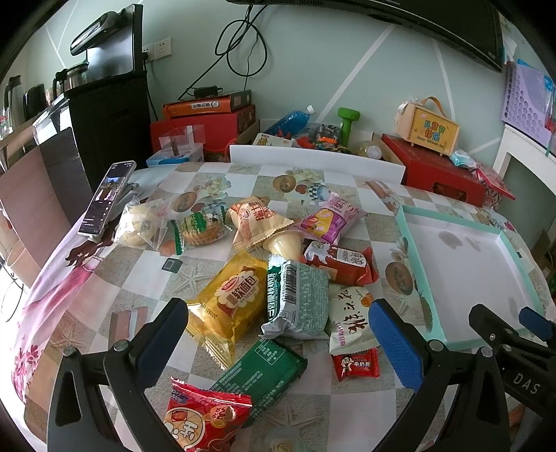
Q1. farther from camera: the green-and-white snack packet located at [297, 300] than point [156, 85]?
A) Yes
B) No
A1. B

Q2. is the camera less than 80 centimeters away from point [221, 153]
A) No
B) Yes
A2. B

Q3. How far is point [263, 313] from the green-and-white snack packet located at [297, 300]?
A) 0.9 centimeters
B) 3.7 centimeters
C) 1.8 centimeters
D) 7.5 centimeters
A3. B

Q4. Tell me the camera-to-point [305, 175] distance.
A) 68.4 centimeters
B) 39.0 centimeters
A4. B

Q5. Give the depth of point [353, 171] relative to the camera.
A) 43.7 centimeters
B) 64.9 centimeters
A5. A

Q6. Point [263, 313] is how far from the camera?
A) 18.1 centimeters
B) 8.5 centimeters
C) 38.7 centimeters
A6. A

